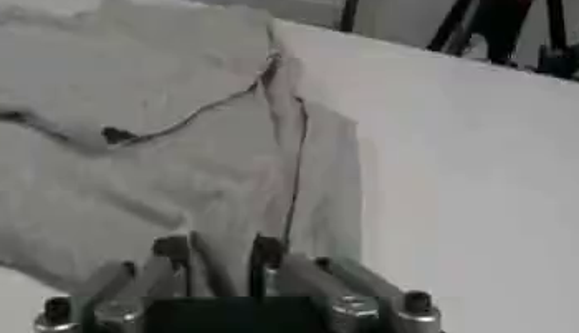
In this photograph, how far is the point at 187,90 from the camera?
13.66 inches

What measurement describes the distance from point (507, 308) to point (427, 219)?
0.200 feet

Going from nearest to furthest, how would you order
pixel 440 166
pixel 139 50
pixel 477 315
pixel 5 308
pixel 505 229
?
pixel 5 308 → pixel 477 315 → pixel 505 229 → pixel 440 166 → pixel 139 50

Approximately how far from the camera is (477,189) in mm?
326

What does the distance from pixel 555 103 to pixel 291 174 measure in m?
0.278

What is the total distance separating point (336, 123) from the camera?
336 millimetres

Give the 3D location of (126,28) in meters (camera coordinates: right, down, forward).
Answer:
(-0.136, -0.114, 0.437)

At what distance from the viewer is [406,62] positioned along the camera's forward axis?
19.78 inches

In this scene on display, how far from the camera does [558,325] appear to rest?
24.1 cm

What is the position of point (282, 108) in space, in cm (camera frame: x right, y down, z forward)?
(-0.6, -3.7, 34.8)

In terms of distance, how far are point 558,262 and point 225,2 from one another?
0.774m

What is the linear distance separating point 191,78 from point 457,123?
0.616 feet

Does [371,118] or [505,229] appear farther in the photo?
[371,118]

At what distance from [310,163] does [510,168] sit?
0.441 ft

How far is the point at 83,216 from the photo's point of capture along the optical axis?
0.774ft

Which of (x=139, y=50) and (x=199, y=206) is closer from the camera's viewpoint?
(x=199, y=206)

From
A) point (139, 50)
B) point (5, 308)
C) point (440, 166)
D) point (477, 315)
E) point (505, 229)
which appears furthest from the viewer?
point (139, 50)

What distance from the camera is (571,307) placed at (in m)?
0.252

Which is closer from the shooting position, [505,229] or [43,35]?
[505,229]

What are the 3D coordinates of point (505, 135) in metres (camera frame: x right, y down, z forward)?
(0.144, -0.022, 0.397)

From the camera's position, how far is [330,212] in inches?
10.65

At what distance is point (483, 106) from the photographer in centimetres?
43.7

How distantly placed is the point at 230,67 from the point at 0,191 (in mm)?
193
